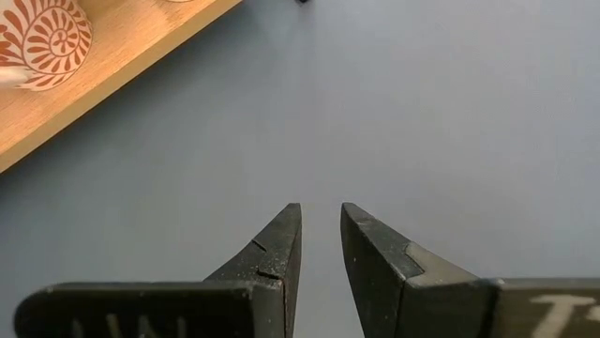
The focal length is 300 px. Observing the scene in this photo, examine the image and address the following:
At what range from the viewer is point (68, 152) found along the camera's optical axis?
0.232 meters

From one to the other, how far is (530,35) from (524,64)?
0.020 metres

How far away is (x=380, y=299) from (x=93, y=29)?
22.9 centimetres

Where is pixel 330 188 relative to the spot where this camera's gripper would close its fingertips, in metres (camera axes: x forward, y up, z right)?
(0.082, 0.007, 0.009)

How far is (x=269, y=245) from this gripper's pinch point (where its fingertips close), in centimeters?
4.1

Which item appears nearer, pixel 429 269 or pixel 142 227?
pixel 429 269

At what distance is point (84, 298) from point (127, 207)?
8.07 inches

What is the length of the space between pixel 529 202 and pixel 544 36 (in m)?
0.104

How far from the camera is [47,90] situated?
19.0 cm

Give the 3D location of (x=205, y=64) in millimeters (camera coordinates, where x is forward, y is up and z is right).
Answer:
(224, 78, -69)

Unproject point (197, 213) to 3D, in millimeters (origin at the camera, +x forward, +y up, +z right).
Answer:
(203, -29, -68)

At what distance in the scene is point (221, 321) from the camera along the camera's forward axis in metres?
0.034

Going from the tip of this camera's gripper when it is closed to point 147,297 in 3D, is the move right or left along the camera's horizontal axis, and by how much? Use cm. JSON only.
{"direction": "left", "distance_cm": 2.7}

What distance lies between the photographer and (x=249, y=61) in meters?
0.218

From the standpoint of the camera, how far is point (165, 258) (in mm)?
201

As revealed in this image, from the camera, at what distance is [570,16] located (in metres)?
0.185

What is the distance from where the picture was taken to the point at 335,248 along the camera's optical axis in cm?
18.4

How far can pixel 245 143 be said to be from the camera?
0.207 meters

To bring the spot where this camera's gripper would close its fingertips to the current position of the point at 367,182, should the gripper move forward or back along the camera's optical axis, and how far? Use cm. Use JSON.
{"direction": "forward", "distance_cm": 7.8}

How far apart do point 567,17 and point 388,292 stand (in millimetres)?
222

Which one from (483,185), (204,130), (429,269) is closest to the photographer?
(429,269)

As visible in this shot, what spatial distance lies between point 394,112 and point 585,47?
0.384ft

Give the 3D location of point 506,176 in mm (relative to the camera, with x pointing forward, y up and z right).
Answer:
(175, -4, 120)

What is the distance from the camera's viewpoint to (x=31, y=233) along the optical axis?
0.223m

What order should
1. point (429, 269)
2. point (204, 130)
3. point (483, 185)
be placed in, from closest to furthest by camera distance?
point (429, 269)
point (483, 185)
point (204, 130)

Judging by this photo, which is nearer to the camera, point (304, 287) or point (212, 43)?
point (304, 287)
